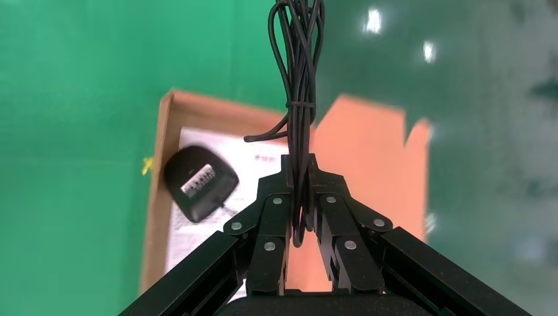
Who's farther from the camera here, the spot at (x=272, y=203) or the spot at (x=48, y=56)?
spot at (x=48, y=56)
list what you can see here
gripper, cable bundle, cardboard box, black device, white paper
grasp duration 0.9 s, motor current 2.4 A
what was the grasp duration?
The grasp duration was 0.9 s.
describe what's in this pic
A black gripper holds a bundled black cable above an open cardboard box with a rounded black device and white paper in it, on a green surface.
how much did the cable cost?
I can't tell its price from the photo.
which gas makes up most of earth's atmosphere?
nitrogen
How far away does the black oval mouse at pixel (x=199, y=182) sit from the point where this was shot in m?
0.301
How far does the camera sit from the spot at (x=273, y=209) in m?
0.110
